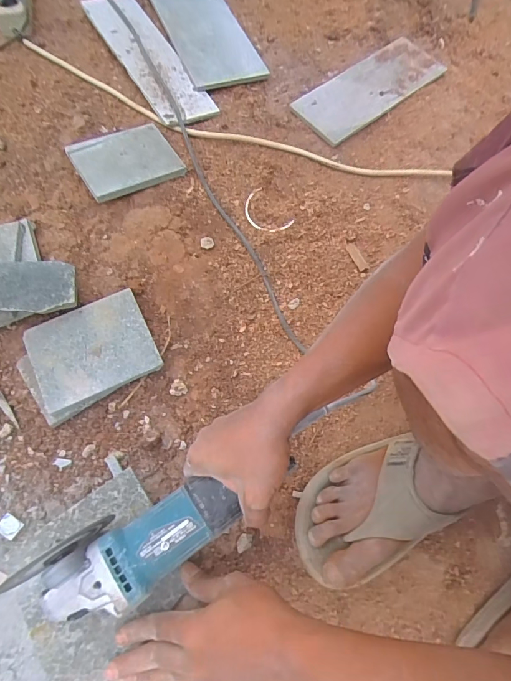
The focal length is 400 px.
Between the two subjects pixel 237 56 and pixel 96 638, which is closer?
pixel 96 638

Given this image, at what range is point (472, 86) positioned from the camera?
2.474 feet

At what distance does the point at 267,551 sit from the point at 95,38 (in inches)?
38.66

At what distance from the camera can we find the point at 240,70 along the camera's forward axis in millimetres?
757

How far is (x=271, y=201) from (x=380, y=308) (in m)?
0.384

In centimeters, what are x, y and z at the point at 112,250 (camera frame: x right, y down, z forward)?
(-21.7, -13.7, 60.4)

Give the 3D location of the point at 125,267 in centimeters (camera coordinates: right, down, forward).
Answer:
(-19.6, -11.0, 59.9)

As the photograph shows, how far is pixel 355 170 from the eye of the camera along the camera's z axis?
669 millimetres

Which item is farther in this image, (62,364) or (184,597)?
(62,364)

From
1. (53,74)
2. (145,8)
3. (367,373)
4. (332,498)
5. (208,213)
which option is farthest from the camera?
(145,8)

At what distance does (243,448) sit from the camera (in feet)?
1.144

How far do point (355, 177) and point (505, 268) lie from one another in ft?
2.025

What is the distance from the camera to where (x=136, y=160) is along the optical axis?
25.18 inches

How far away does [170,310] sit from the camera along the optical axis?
0.591 metres

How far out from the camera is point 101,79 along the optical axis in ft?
2.456

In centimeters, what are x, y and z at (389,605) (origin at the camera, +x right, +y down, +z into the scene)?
(16.4, 32.5, 48.8)

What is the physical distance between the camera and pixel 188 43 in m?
0.779

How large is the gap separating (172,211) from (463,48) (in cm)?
68.9

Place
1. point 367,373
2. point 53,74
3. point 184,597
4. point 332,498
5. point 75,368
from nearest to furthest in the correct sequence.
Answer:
point 367,373
point 184,597
point 332,498
point 75,368
point 53,74

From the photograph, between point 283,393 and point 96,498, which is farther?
point 96,498

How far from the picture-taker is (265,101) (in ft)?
2.389

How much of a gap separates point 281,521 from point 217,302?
0.316m

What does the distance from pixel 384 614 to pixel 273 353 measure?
1.161 ft
